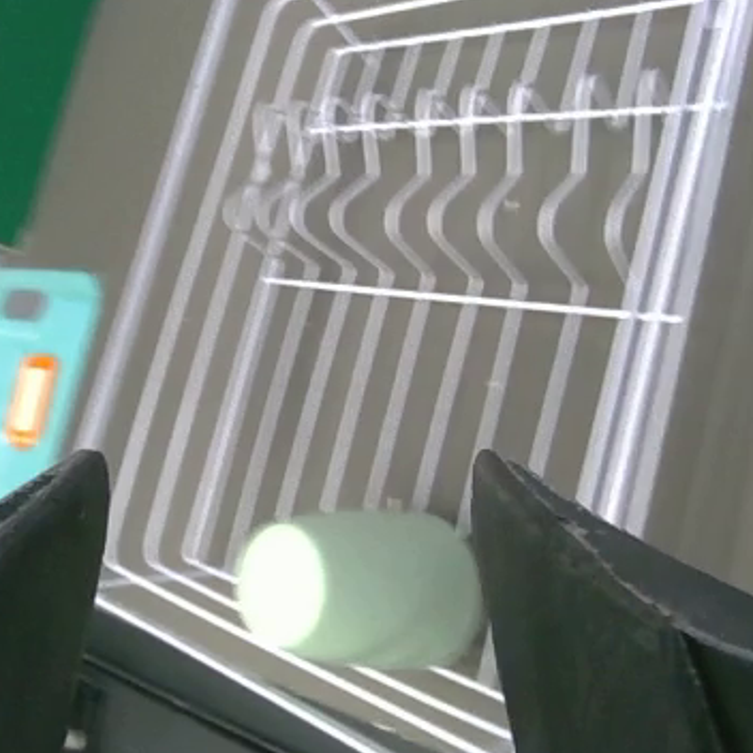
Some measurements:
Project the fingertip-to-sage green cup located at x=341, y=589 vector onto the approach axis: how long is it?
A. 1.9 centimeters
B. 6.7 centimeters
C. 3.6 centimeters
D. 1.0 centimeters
B
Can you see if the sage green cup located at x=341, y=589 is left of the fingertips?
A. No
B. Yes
A
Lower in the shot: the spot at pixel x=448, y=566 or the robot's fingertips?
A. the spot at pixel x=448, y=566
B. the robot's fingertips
A
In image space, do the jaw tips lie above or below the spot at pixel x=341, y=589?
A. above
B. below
A
